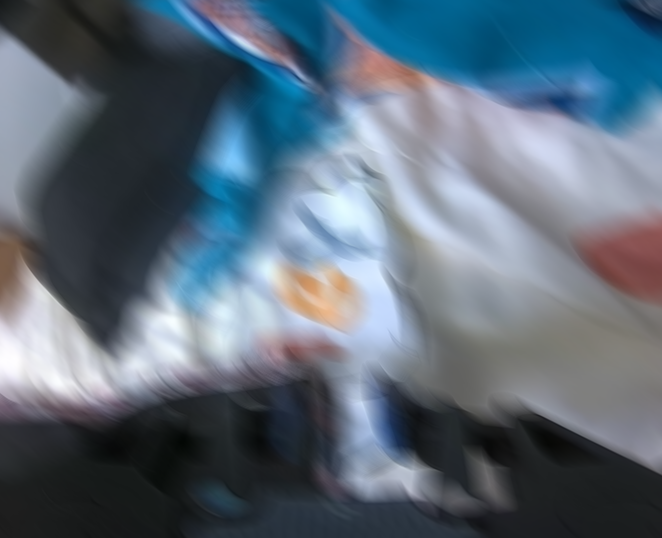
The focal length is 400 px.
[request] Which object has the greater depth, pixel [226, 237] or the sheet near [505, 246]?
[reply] pixel [226, 237]
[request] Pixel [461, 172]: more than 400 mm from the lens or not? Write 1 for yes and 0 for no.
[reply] 0
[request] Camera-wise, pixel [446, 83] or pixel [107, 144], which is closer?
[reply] pixel [446, 83]
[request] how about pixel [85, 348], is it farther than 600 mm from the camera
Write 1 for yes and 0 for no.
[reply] 0
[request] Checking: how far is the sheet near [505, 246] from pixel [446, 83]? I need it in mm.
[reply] 121
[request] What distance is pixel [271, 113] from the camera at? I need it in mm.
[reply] 255
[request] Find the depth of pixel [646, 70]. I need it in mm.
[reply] 138
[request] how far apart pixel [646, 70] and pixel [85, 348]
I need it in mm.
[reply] 417
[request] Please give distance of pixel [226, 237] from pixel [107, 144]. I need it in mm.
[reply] 184
